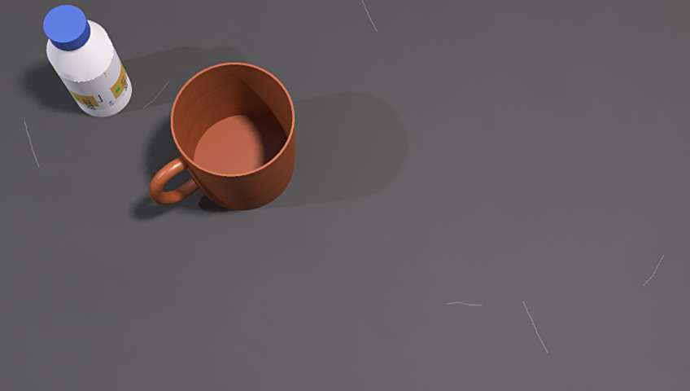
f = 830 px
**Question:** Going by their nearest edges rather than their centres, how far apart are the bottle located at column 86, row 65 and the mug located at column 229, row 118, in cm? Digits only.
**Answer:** 6.7

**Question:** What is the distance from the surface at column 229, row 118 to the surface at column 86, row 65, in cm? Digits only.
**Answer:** 12.6

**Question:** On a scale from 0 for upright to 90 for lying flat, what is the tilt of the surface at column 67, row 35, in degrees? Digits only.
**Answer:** 90

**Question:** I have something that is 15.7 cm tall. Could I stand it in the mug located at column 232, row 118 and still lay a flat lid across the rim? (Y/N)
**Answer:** N

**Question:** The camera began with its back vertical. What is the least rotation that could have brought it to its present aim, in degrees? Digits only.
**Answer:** 72

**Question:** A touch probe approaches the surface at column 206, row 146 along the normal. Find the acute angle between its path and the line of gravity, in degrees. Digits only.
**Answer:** 0

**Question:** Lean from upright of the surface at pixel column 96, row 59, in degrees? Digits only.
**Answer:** 25

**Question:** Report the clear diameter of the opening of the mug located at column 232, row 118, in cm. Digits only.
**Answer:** 8.6

